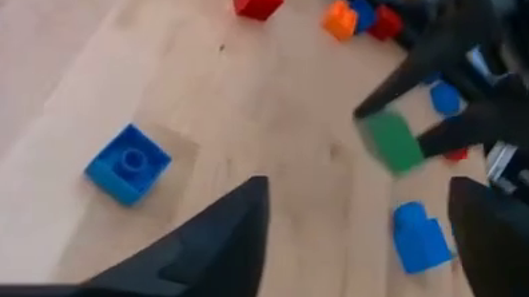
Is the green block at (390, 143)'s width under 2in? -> yes
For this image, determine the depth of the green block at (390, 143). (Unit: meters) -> Looks like 0.208m.
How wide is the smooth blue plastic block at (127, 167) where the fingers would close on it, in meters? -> The smooth blue plastic block at (127, 167): about 0.033m.
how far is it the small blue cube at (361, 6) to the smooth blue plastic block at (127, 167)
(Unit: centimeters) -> I'd say 34.2cm.
